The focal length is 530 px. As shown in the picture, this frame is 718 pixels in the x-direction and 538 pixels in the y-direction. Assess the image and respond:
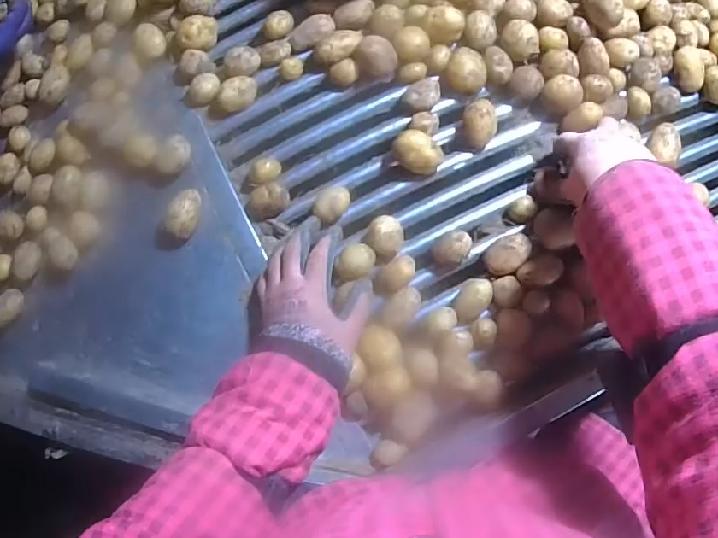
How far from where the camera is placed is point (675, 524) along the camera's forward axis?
209 millimetres

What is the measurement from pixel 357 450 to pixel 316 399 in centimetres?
13.4

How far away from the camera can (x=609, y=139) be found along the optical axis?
417mm

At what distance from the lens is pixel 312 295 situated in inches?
17.75

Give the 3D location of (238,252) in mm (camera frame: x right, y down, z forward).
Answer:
(-124, -20, 534)

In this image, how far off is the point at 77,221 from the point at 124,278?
10.2cm

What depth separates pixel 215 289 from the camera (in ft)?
1.730

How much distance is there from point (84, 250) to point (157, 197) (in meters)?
0.114

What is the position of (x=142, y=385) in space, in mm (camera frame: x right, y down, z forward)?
(-229, 109, 508)

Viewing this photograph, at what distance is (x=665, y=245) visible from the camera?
0.996ft

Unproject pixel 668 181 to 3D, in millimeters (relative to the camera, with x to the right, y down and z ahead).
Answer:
(219, -73, 334)

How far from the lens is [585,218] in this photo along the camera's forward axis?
375 mm

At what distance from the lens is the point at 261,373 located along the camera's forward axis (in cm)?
40.7

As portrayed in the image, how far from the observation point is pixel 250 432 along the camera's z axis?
37.7 centimetres

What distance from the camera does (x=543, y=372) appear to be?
492 mm
